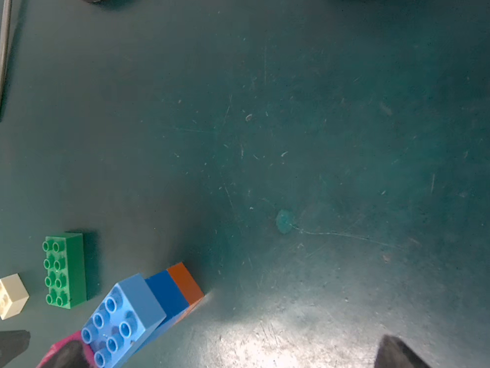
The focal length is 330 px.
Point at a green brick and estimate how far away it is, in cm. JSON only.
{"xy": [63, 247], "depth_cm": 32.3}
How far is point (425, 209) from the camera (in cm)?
18.8
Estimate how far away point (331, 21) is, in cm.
21.1
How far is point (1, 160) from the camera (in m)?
0.413
